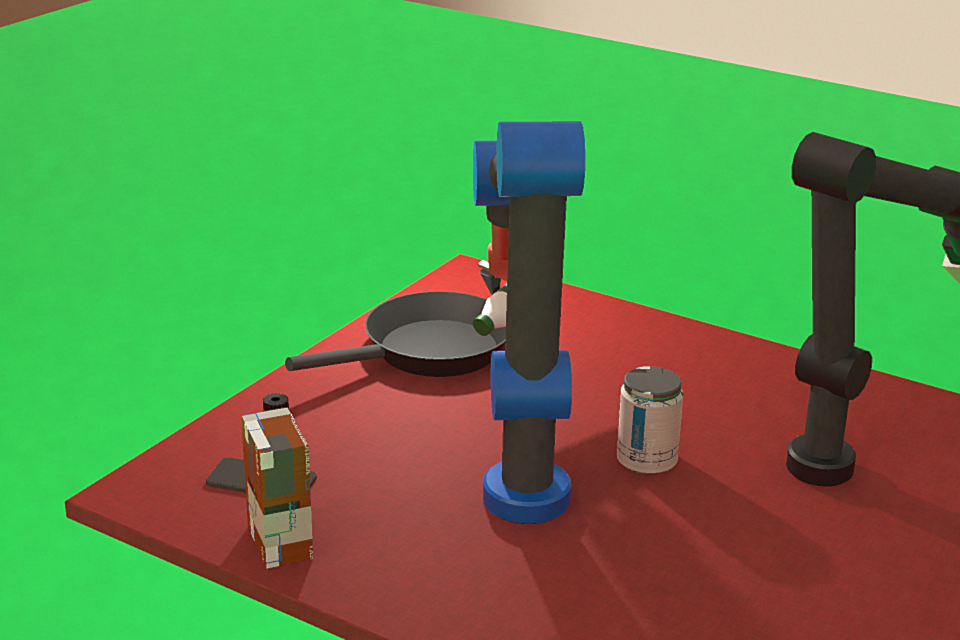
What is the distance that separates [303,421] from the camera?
90.16 inches

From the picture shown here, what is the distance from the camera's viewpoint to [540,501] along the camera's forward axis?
2.047 meters

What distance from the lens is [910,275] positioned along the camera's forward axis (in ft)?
15.919

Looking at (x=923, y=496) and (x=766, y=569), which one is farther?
(x=923, y=496)

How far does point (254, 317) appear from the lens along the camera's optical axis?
4521 mm

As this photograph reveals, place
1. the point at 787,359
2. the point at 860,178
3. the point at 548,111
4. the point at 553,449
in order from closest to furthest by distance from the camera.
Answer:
the point at 860,178, the point at 553,449, the point at 787,359, the point at 548,111

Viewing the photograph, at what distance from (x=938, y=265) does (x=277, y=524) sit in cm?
347.0

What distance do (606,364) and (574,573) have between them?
1.853 feet

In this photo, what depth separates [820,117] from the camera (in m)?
6.175

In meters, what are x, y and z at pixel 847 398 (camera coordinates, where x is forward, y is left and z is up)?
(2.090, -0.498, -0.106)

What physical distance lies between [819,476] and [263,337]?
2.520 metres

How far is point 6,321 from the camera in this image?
447.4cm

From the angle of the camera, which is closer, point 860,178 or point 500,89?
point 860,178

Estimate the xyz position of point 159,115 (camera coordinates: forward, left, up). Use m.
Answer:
(6.073, 1.261, 0.805)

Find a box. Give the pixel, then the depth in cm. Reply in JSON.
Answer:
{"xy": [277, 487], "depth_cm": 191.5}

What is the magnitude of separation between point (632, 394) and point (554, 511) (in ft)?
0.660

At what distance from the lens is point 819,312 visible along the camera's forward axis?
6.698 ft

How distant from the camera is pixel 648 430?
7.010 feet

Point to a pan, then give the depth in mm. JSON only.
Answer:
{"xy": [420, 336], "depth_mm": 2530}
